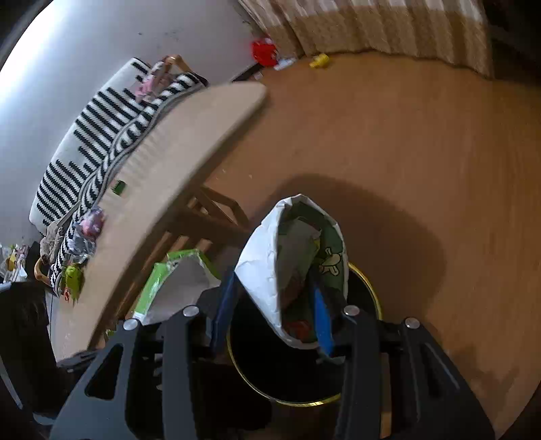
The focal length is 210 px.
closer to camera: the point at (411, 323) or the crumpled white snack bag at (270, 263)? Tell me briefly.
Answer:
Should be the point at (411, 323).
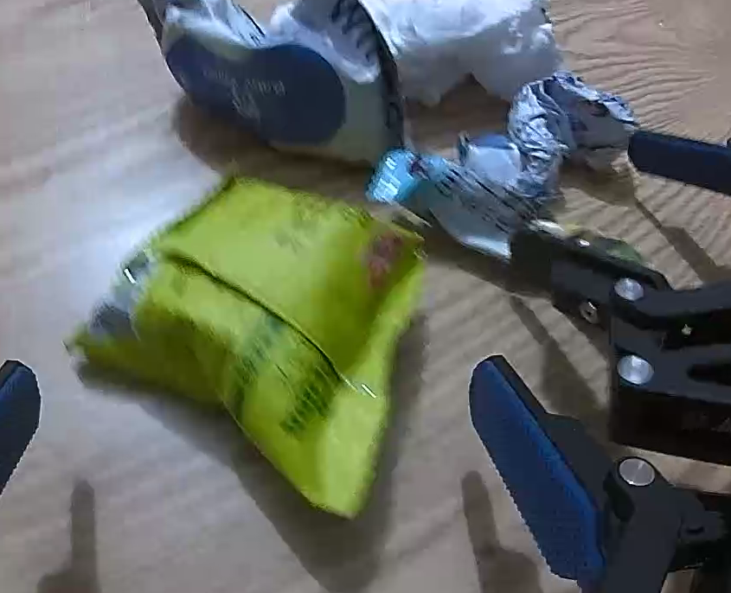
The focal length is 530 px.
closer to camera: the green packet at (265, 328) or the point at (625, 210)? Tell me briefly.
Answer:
Should be the green packet at (265, 328).
